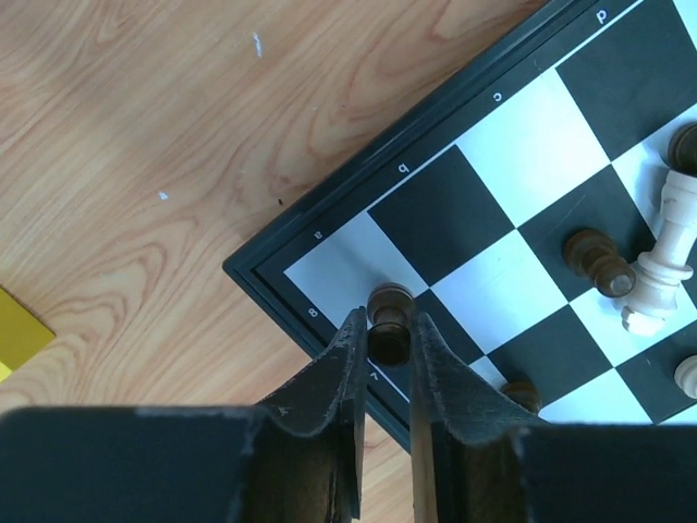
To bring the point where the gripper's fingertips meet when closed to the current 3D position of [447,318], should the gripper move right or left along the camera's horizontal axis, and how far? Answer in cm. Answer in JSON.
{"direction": "right", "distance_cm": 2.2}

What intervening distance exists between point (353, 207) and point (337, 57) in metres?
0.050

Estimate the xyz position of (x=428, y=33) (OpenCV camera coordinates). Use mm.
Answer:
(26, -74, 150)

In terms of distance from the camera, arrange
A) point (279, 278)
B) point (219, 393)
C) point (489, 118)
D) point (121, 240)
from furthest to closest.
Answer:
point (219, 393) → point (121, 240) → point (279, 278) → point (489, 118)

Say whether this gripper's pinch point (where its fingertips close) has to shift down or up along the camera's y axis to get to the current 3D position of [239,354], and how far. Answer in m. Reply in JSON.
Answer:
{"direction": "down", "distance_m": 0.021}

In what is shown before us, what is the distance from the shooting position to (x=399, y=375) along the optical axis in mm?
178

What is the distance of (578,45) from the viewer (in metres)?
0.130

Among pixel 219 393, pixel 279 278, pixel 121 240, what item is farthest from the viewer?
pixel 219 393

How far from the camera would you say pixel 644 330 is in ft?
0.486

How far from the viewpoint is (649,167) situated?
0.459 feet

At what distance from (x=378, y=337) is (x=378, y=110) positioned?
0.079 meters

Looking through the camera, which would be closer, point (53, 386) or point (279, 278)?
point (279, 278)

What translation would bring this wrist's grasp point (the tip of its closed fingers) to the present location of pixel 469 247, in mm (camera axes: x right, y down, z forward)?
(27, -23, 7)

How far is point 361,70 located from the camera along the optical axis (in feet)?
0.514

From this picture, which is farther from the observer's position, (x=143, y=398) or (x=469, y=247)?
(x=143, y=398)

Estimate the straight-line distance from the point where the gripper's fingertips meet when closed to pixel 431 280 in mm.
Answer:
24

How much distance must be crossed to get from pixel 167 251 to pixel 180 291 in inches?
0.68

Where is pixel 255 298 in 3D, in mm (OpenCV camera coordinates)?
(-32, 13, 167)

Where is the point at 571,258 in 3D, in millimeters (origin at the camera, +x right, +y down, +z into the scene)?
(73, -1, 148)

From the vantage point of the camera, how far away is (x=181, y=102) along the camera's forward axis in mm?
166

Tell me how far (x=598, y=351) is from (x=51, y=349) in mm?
222

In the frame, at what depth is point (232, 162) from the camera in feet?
0.565

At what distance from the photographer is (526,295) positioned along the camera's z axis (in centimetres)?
16.1

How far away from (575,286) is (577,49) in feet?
0.250

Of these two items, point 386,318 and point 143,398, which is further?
point 143,398

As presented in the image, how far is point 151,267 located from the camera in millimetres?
191

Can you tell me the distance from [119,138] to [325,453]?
6.35 inches
